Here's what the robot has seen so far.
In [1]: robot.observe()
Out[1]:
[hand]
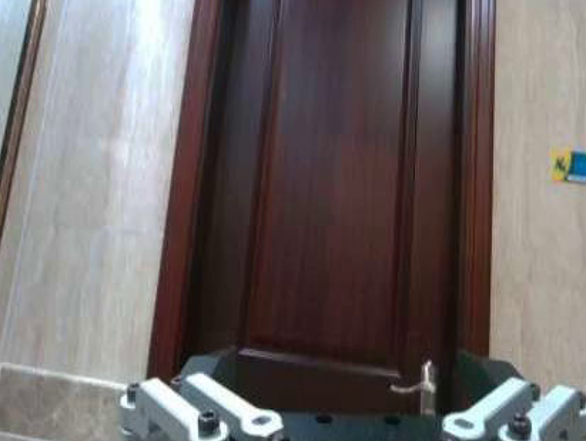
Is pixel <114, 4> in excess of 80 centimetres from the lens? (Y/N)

Y

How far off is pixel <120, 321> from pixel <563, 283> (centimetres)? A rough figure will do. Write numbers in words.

one hundred nine centimetres

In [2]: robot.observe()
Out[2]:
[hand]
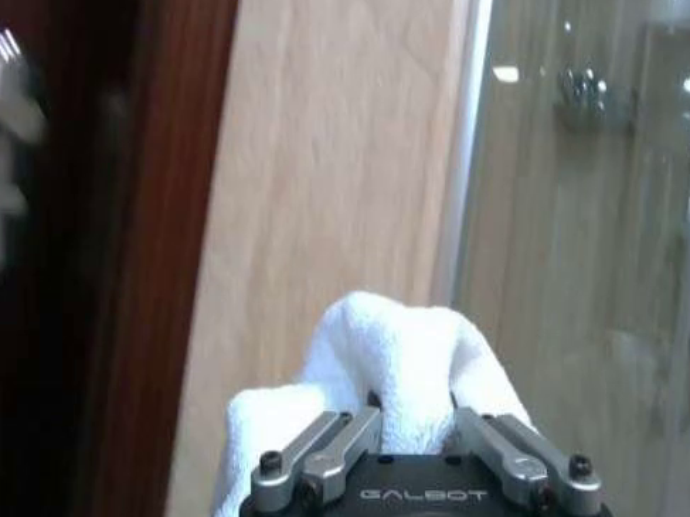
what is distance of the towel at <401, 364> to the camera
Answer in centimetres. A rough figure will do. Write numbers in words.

sixteen centimetres

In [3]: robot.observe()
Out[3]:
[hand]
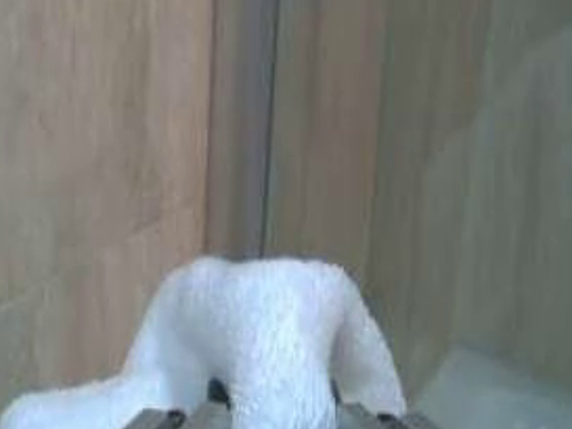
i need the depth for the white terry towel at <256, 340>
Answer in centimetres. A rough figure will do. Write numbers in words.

sixteen centimetres

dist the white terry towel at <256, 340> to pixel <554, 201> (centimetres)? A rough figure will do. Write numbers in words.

thirty-three centimetres

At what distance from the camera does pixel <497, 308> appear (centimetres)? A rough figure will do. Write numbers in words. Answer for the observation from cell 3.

forty-seven centimetres

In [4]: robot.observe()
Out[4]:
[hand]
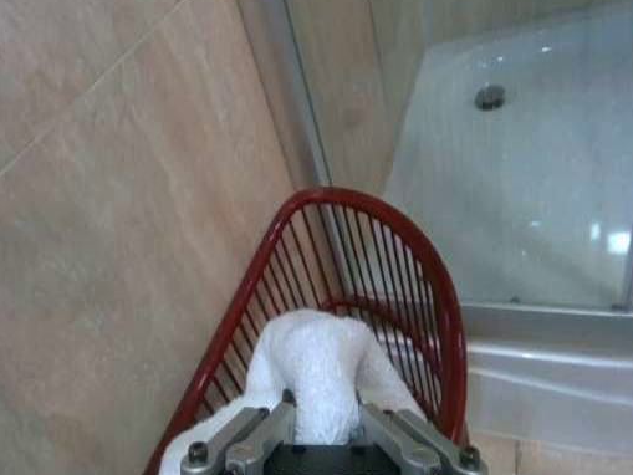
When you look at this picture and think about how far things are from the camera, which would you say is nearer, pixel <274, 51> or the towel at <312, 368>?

the towel at <312, 368>

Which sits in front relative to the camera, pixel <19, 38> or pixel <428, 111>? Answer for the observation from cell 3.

pixel <19, 38>

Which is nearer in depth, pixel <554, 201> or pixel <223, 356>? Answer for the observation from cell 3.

pixel <223, 356>

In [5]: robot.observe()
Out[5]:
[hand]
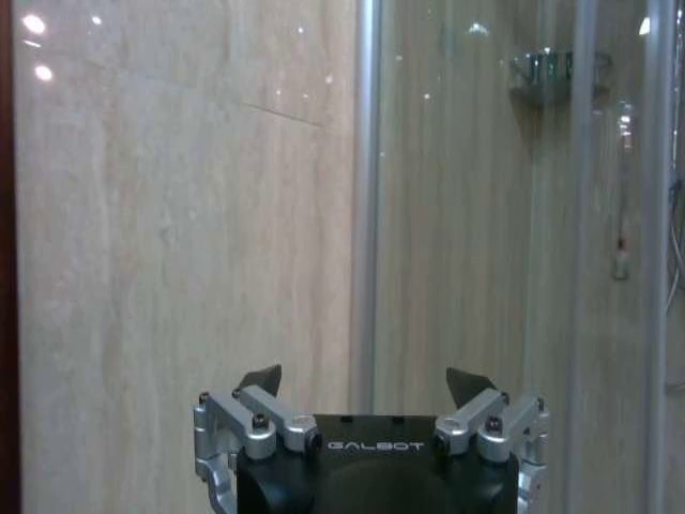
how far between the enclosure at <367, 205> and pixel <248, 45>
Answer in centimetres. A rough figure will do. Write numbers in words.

twenty-nine centimetres

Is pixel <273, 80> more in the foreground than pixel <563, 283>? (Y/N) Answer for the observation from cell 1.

N

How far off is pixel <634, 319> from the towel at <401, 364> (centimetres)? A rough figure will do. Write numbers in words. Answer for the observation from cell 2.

sixty-three centimetres

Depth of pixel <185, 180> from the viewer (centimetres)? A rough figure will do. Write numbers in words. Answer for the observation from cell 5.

fifty centimetres

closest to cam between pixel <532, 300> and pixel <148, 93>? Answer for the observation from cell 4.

pixel <148, 93>

